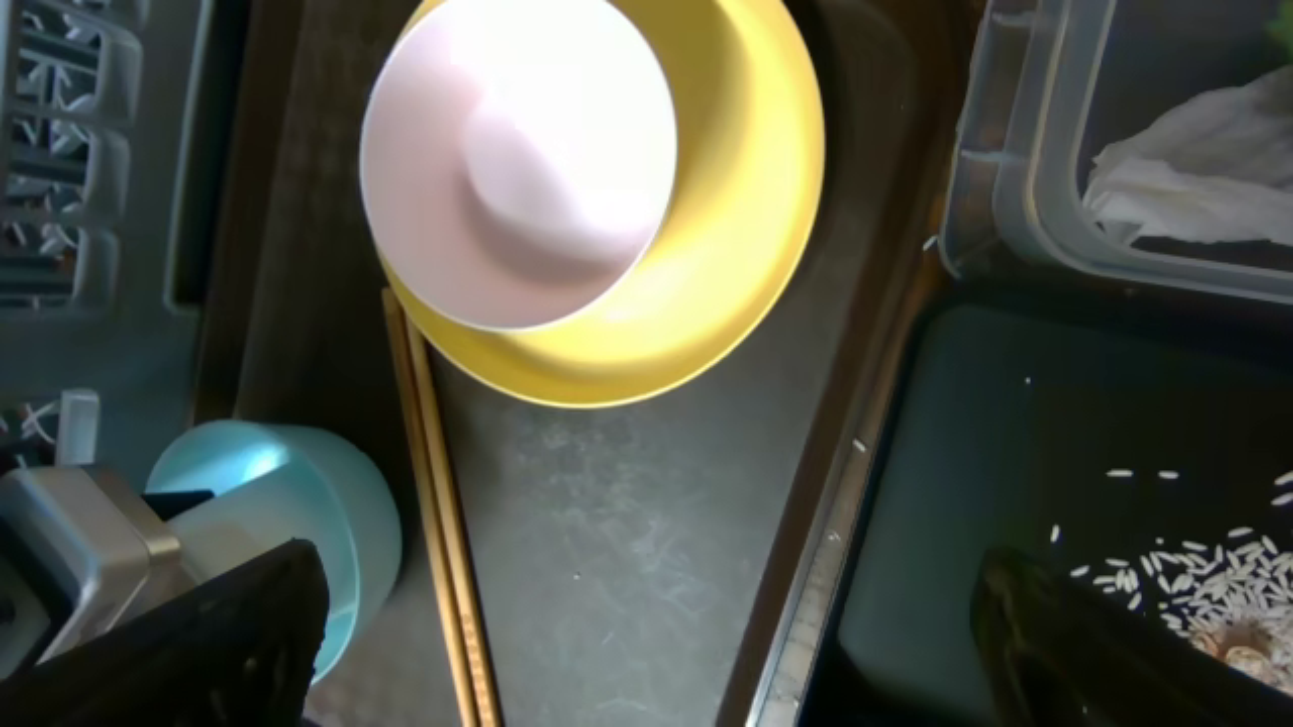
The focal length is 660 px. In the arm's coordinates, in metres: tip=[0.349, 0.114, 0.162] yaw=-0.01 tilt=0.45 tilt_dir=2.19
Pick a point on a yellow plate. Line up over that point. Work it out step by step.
Yellow plate: pixel (689, 303)
Spot straight below the gripper: (761, 423)
Offset right in the image: about -0.027 m
Offset up in the image: about 0.047 m
Image right, in the arm's axes = (cos(yaw), sin(yaw)) = (cos(-0.01), sin(-0.01)) = (1.000, -0.010)
Image up, in the arm's axes = (-sin(yaw), cos(yaw)) = (0.010, 1.000)
Move = offset right * image right + offset up * image up = -0.027 * (1.000, -0.010) + 0.047 * (0.010, 1.000) = (-0.027, 0.047) m
Target = tip + move = (0.349, 0.114) + (-0.027, 0.047) = (0.322, 0.161) m
Distance to move = sqrt((-0.027)^2 + 0.047^2) = 0.054 m
Lined up already (within 0.02 m)? 0.054 >= 0.02, so no
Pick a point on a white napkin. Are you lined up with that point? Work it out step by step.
White napkin: pixel (1192, 182)
Spot straight below the gripper: (761, 423)
Offset right in the image: about 0.127 m
Offset up in the image: about 0.082 m
Image right, in the arm's axes = (cos(yaw), sin(yaw)) = (cos(-0.01), sin(-0.01)) = (1.000, -0.010)
Image up, in the arm's axes = (-sin(yaw), cos(yaw)) = (0.010, 1.000)
Move = offset right * image right + offset up * image up = 0.127 * (1.000, -0.010) + 0.082 * (0.010, 1.000) = (0.128, 0.081) m
Target = tip + move = (0.349, 0.114) + (0.128, 0.081) = (0.477, 0.195) m
Distance to move = sqrt(0.128^2 + 0.081^2) = 0.151 m
Lined up (within 0.02 m)? 0.151 >= 0.02, so no
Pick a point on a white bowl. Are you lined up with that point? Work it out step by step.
White bowl: pixel (518, 148)
Spot straight below the gripper: (761, 423)
Offset right in the image: about -0.099 m
Offset up in the image: about 0.110 m
Image right, in the arm's axes = (cos(yaw), sin(yaw)) = (cos(-0.01), sin(-0.01)) = (1.000, -0.010)
Image up, in the arm's axes = (-sin(yaw), cos(yaw)) = (0.010, 1.000)
Move = offset right * image right + offset up * image up = -0.099 * (1.000, -0.010) + 0.110 * (0.010, 1.000) = (-0.098, 0.111) m
Target = tip + move = (0.349, 0.114) + (-0.098, 0.111) = (0.251, 0.225) m
Distance to move = sqrt((-0.098)^2 + 0.111^2) = 0.148 m
Lined up (within 0.02 m)? 0.148 >= 0.02, so no
